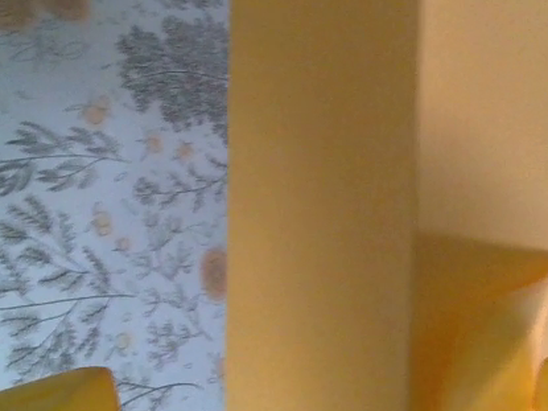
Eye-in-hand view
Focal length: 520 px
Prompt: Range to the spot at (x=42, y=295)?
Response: 10.3 in.

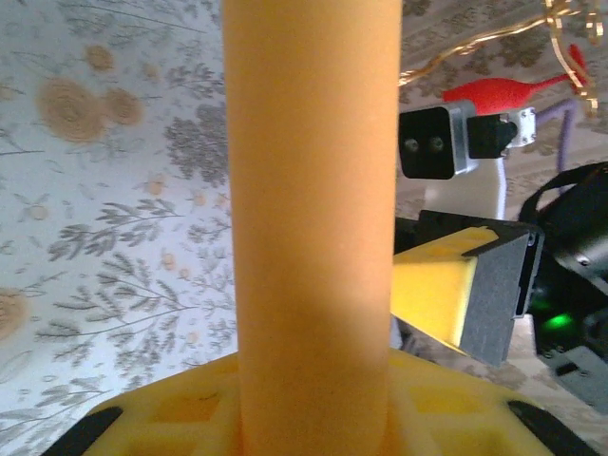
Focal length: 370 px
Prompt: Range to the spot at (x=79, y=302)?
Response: 9.6 in.

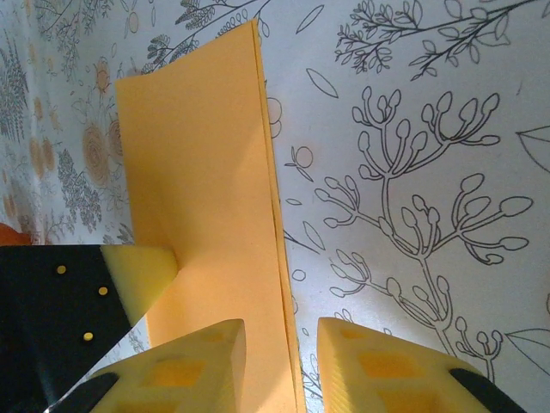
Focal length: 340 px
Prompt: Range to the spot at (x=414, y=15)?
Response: 3.1 in.

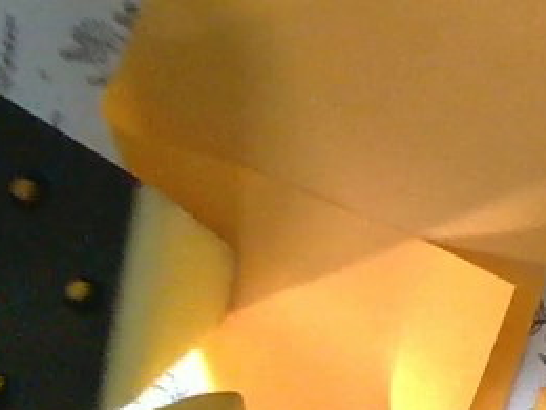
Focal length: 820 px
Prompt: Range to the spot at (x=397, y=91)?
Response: 5.7 in.

